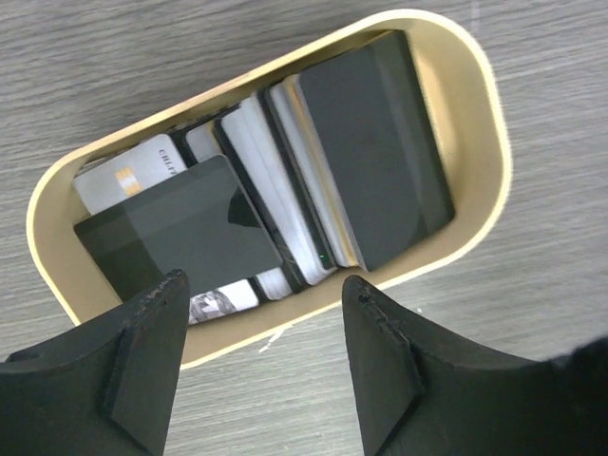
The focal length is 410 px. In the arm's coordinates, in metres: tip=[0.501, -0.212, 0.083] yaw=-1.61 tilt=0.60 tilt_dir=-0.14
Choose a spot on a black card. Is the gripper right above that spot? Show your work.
Black card: at (185, 227)
Going straight down, the gripper lands at: (259, 254)
Gap right in the image ≈ -0.031 m
Gap up in the image ≈ 0.011 m
Image right, in the arm's axes = (cos(yaw), sin(yaw)) = (cos(-1.61), sin(-1.61)) = (-0.039, -0.999)
Image up, in the arm's axes = (-sin(yaw), cos(yaw)) = (0.999, -0.039)
Move = gap right × image right + gap up × image up = -0.031 × (-0.039, -0.999) + 0.011 × (0.999, -0.039) = (0.012, 0.031) m
Target = tip + move = (0.501, -0.212) + (0.012, 0.031) = (0.513, -0.181) m
Distance to move = √(0.012² + 0.031²) = 0.033 m
Lined up (within 0.02 m)? 0.033 ≥ 0.02, so no
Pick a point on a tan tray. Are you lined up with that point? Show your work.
Tan tray: at (453, 66)
Going straight down, the gripper lands at: (259, 254)
Gap right in the image ≈ 0.077 m
Gap up in the image ≈ 0.077 m
Image right, in the arm's axes = (cos(yaw), sin(yaw)) = (cos(-1.61), sin(-1.61)) = (-0.039, -0.999)
Image up, in the arm's axes = (-sin(yaw), cos(yaw)) = (0.999, -0.039)
Move = gap right × image right + gap up × image up = 0.077 × (-0.039, -0.999) + 0.077 × (0.999, -0.039) = (0.074, -0.080) m
Target = tip + move = (0.501, -0.212) + (0.074, -0.080) = (0.575, -0.292) m
Distance to move = √(0.074² + (-0.080)²) = 0.109 m
Lined up (within 0.02 m)? 0.109 ≥ 0.02, so no
